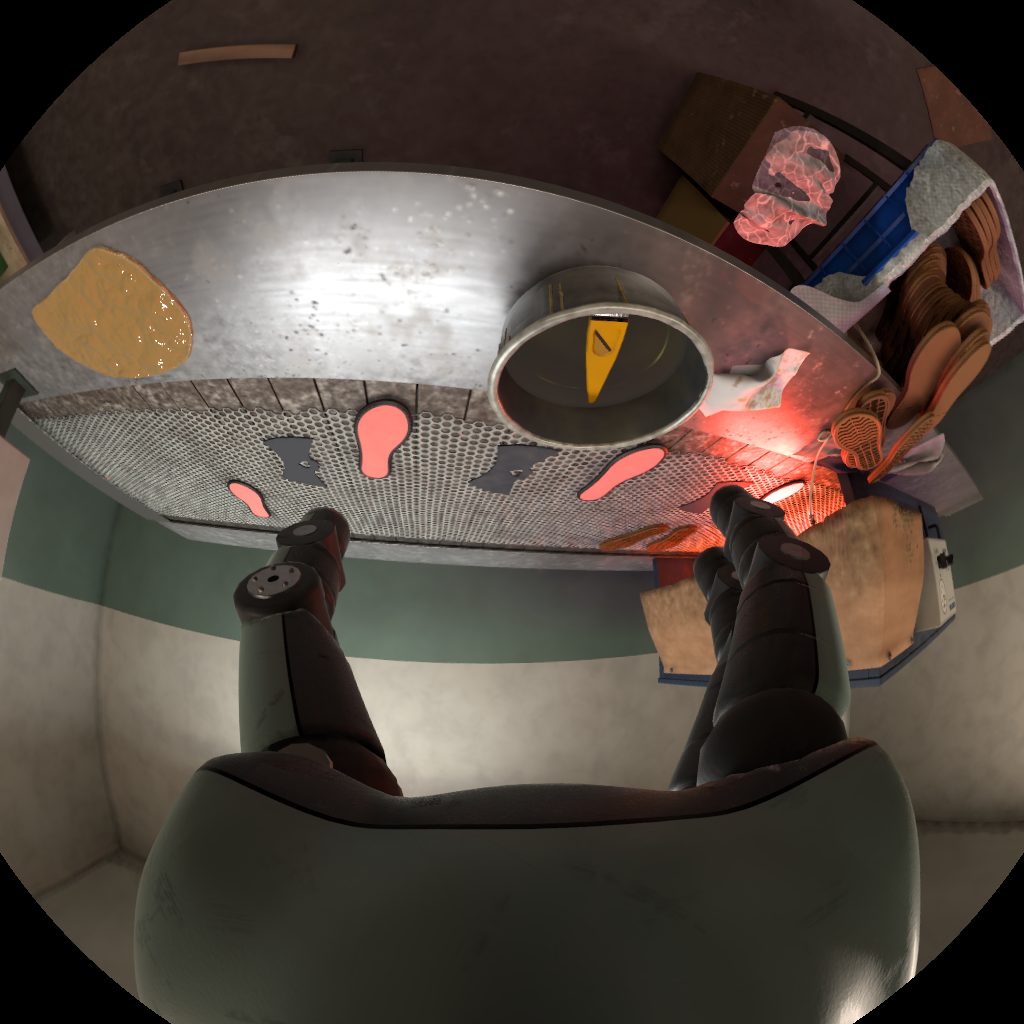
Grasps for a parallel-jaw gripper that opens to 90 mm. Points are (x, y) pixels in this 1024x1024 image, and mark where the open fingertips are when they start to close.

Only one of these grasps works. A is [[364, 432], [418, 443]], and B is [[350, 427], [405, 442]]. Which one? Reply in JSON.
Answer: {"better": "B", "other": "finger_hits_object"}

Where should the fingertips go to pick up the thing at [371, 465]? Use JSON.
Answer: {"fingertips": [[350, 436], [403, 447]]}

